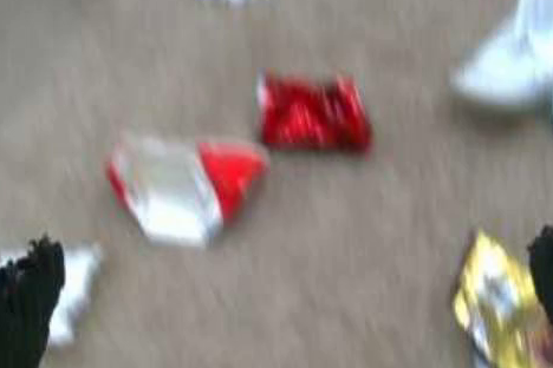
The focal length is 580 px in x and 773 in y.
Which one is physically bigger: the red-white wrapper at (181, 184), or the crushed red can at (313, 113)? The red-white wrapper.
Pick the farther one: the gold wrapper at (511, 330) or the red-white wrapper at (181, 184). The red-white wrapper.
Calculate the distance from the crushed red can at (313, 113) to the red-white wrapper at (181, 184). Approximately 147mm.
